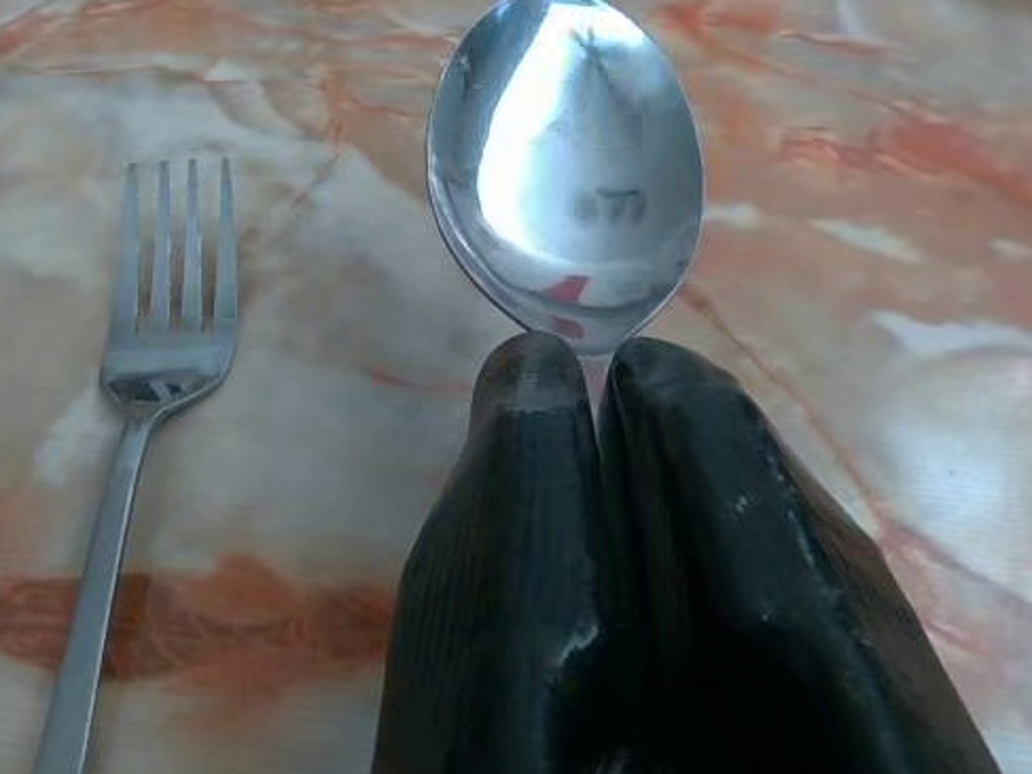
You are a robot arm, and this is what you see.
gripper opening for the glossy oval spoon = 4.8 centimeters.
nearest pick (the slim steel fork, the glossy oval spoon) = The glossy oval spoon.
